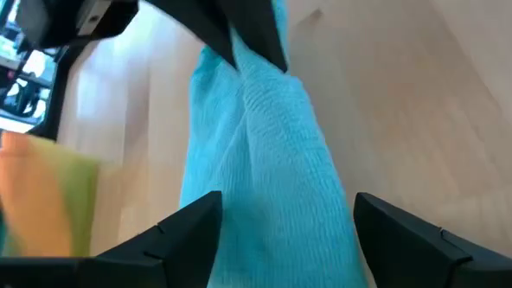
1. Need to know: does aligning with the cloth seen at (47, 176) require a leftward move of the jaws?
yes
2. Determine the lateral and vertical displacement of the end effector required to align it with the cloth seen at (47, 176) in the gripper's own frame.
Move 0.231 meters left and 0.057 meters down.
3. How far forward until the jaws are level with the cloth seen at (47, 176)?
Close to 0.159 meters.
